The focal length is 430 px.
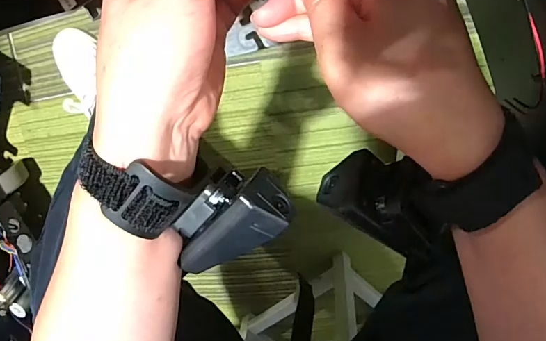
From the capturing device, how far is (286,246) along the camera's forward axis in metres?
0.812

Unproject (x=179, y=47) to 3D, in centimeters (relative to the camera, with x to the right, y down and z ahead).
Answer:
(-3.7, -4.9, 16.3)

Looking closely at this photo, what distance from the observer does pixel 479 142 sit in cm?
15.0

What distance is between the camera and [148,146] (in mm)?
175

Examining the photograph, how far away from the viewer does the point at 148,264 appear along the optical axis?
0.202m

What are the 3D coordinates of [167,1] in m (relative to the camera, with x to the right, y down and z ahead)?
(-0.043, -0.069, 0.161)

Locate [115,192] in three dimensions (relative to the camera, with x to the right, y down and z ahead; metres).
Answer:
(-0.068, 0.011, 0.176)

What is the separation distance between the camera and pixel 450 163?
155 millimetres

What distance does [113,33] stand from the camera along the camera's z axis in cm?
16.4

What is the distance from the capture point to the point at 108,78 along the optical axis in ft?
0.546

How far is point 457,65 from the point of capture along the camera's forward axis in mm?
143

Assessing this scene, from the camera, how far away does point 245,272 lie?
843 mm
